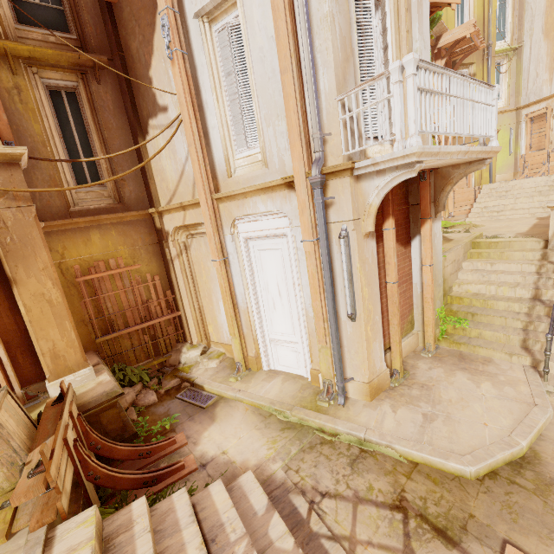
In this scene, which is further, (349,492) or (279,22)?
(279,22)

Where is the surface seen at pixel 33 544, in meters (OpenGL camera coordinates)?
(-2.52, -2.77, -2.87)

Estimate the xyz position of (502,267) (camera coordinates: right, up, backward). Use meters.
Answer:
(6.52, 0.26, -8.01)

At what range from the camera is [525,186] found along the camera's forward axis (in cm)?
1491

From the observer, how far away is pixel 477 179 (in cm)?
1705

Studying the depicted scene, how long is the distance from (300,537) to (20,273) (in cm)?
606

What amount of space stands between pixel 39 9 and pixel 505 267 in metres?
13.7

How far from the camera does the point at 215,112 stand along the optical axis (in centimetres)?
615

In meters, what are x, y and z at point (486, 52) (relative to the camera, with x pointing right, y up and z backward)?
(11.76, 12.59, -15.52)

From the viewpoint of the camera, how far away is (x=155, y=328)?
7.93m

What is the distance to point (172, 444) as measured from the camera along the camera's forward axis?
5375mm

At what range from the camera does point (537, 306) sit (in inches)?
259

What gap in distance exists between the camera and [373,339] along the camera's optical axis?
5.50m

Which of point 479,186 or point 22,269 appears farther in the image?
point 479,186

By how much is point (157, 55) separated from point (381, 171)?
6.07 meters

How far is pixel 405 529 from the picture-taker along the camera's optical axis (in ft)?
11.6

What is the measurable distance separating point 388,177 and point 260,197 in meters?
2.58

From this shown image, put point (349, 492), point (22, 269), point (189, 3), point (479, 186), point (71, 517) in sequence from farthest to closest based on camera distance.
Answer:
1. point (479, 186)
2. point (189, 3)
3. point (22, 269)
4. point (349, 492)
5. point (71, 517)

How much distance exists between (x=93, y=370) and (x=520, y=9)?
1157 inches

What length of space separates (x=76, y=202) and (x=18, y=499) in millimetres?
6368

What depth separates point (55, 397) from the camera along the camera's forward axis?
15.8 feet

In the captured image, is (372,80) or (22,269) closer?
(372,80)

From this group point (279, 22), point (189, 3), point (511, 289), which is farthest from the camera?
point (511, 289)
